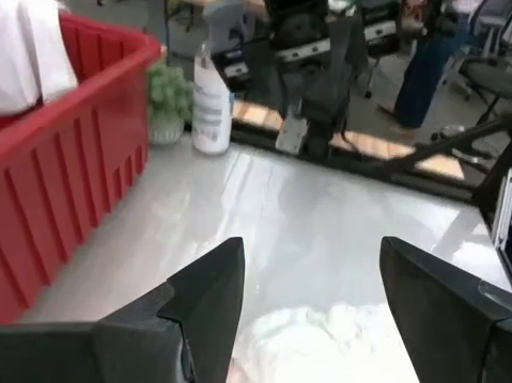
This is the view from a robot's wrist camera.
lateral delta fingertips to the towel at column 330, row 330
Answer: 4.7 cm to the right
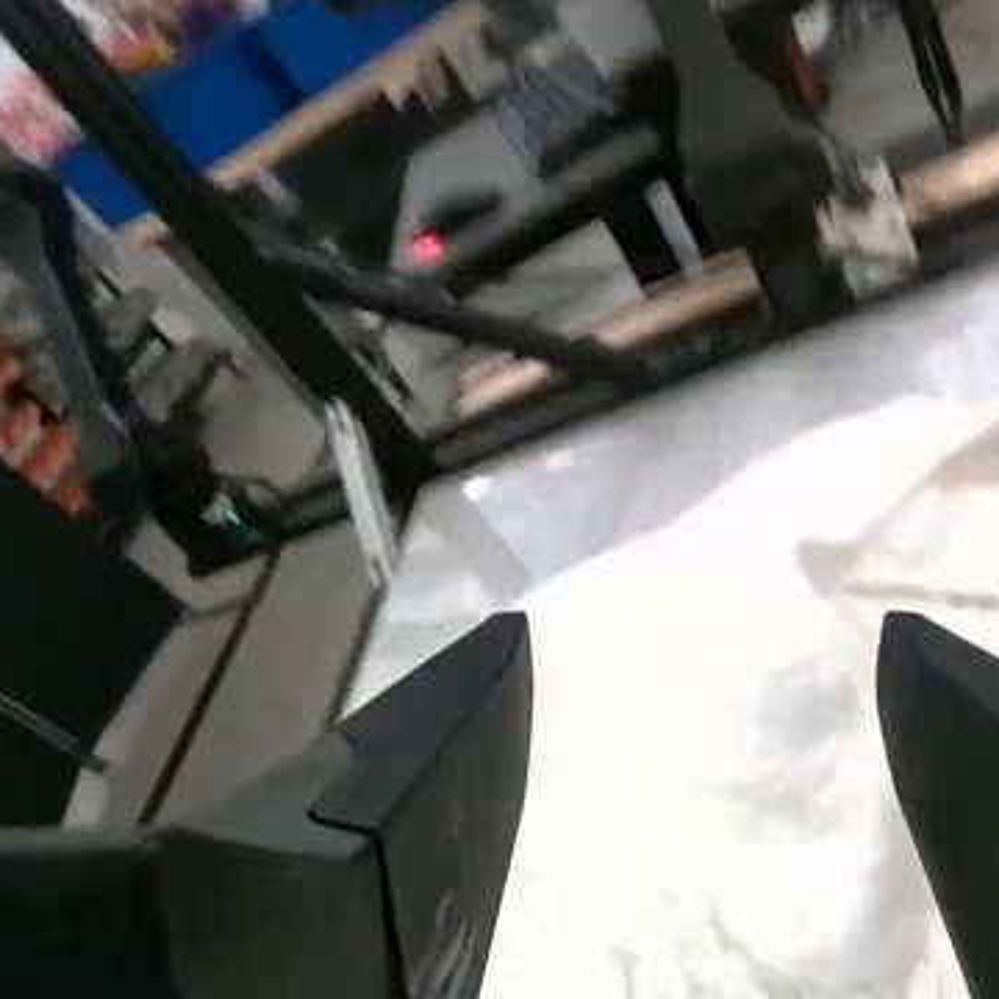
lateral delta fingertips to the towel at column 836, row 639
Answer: 7.4 cm to the right
